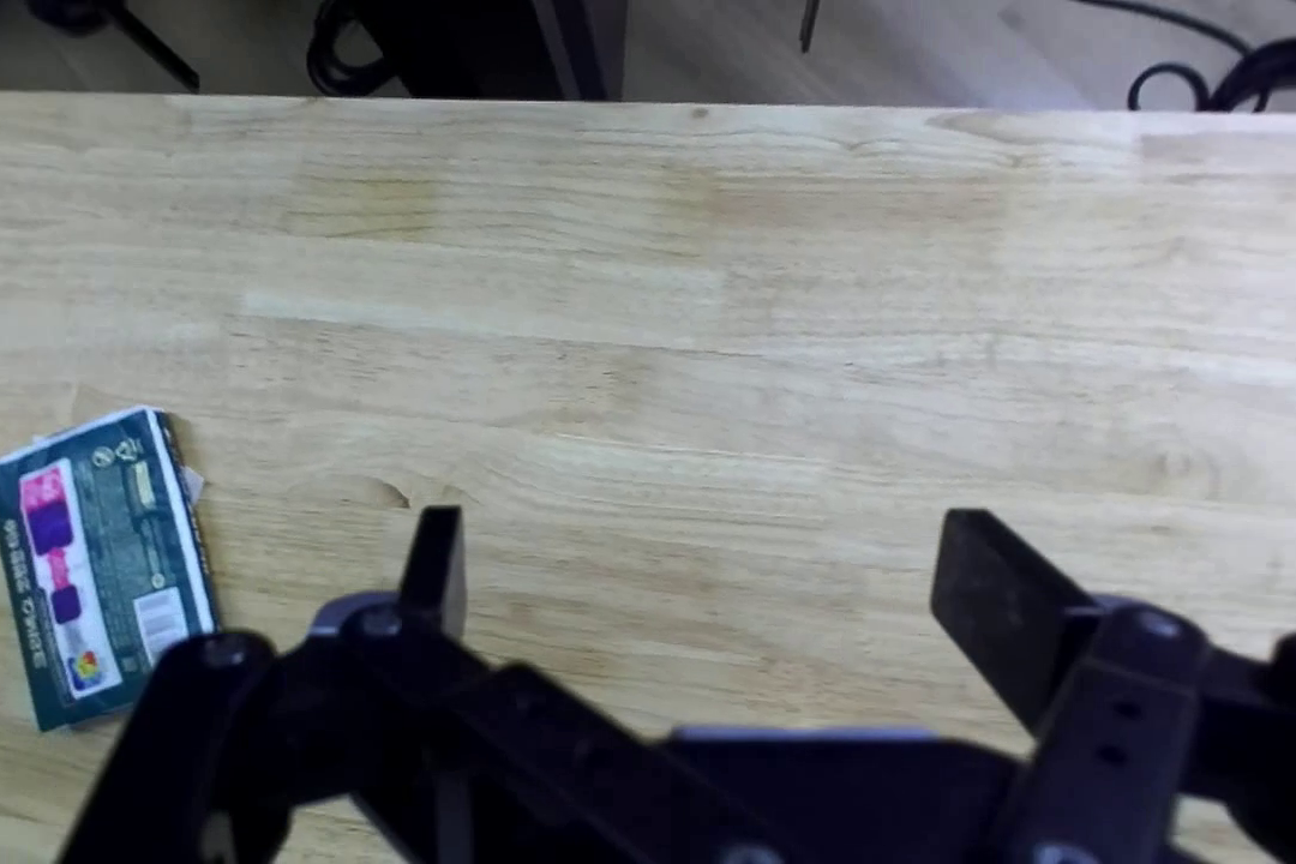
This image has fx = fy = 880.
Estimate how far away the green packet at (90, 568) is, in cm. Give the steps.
Actual size: about 11.0 cm
Endpoints: (10, 588), (200, 543)
Size in the image = sqrt((200 - 10)^2 + (588 - 543)^2) = 195 px
Depth = focal length * actual size / size in the image = 880 * 11.0 / 195 = 49.6 cm
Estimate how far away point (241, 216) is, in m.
0.532
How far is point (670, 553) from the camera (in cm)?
45.6
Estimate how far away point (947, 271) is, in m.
0.448
